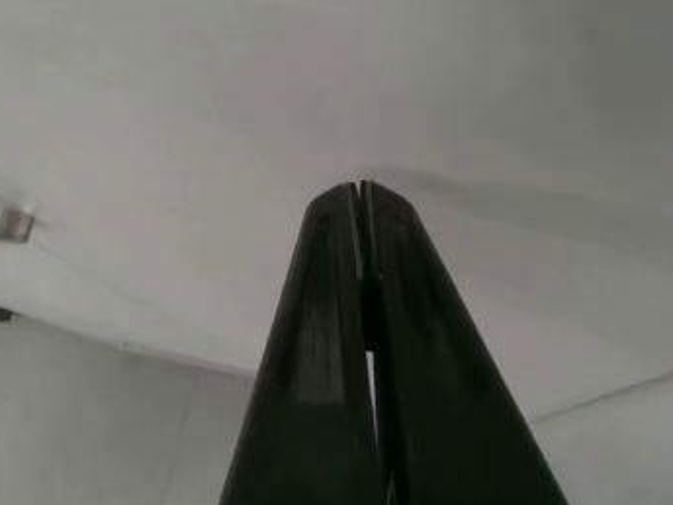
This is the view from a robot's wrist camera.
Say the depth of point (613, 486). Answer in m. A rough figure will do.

0.77 m

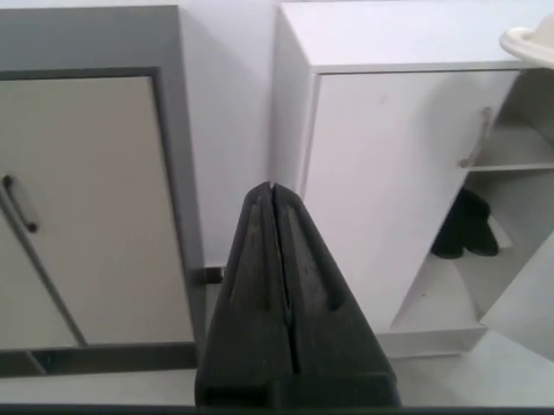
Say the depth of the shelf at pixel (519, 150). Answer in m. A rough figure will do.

0.72 m

